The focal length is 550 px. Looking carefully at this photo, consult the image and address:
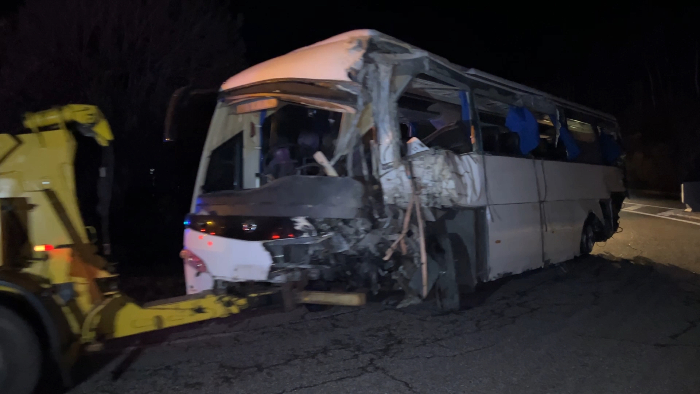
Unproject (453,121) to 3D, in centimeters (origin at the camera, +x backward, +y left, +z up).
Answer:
(-848, -160, 117)

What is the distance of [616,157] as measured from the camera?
12281 millimetres

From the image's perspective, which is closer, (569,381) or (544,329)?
(569,381)

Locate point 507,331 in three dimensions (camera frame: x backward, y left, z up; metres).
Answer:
(-6.22, -1.80, -1.52)

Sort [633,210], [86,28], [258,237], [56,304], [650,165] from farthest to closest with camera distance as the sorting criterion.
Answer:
[650,165]
[633,210]
[86,28]
[258,237]
[56,304]

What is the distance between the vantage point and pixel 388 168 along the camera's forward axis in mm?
5914

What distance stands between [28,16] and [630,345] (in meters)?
12.8

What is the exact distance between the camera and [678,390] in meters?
4.46

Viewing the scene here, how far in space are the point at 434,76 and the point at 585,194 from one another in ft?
17.2

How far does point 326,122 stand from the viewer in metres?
6.63

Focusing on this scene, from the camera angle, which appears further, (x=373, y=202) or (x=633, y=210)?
(x=633, y=210)

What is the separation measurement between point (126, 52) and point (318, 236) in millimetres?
8907

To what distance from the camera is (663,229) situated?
52.1 ft

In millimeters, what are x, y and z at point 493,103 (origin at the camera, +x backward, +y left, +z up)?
(-8594, -2252, 1465)

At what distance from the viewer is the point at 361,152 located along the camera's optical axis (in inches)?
239

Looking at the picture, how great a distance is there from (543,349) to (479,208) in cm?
202

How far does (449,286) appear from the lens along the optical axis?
264 inches

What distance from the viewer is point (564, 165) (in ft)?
31.3

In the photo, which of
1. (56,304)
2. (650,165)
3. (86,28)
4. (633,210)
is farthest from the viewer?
(650,165)

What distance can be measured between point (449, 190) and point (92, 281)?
3.86m

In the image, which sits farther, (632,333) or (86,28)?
(86,28)

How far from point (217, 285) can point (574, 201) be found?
6736 millimetres

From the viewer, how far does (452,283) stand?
264 inches
